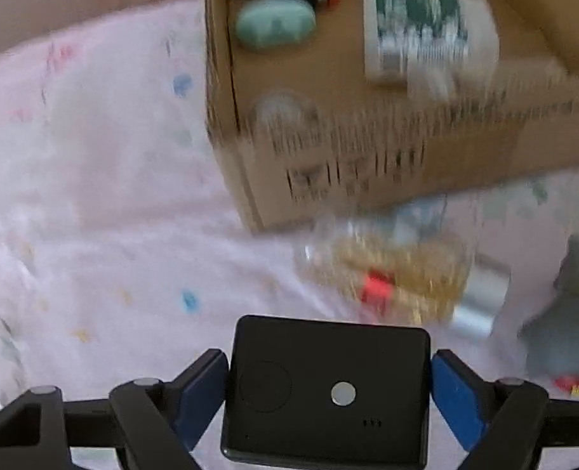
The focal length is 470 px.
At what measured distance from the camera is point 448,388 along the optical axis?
0.120 meters

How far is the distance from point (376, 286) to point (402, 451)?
8.8 cm

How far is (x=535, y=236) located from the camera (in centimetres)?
24.3

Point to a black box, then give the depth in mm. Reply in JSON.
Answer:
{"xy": [327, 395], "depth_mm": 134}

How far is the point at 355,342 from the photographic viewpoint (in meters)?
0.141

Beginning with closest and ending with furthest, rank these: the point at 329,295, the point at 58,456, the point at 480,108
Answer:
the point at 58,456 → the point at 480,108 → the point at 329,295

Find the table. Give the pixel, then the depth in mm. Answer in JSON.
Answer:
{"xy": [50, 232], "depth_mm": 274}

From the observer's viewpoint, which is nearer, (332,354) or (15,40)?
(332,354)

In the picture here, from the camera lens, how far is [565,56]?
0.944ft

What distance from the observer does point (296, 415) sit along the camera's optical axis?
0.132m

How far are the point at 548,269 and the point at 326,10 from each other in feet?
0.857

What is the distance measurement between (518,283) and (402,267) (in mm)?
79

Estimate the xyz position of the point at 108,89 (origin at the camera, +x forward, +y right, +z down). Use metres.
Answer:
(0.342, -0.144, -0.114)

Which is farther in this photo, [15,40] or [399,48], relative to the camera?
[15,40]

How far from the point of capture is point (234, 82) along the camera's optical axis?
30.9cm

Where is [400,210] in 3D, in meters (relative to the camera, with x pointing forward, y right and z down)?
(0.258, 0.061, -0.014)

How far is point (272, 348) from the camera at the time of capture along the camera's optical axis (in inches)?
5.63

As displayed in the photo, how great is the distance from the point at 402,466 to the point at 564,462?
11.7cm

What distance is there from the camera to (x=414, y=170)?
0.768ft

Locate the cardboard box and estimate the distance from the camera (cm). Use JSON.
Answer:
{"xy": [399, 163], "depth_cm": 22.8}
